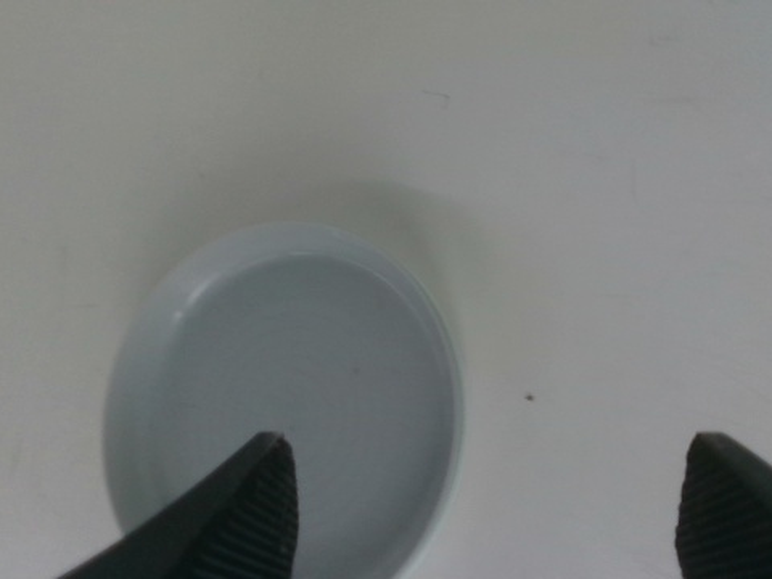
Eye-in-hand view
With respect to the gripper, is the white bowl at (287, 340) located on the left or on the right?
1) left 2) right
1) left
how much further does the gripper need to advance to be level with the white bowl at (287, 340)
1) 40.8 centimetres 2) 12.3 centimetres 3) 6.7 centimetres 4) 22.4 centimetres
4) 22.4 centimetres
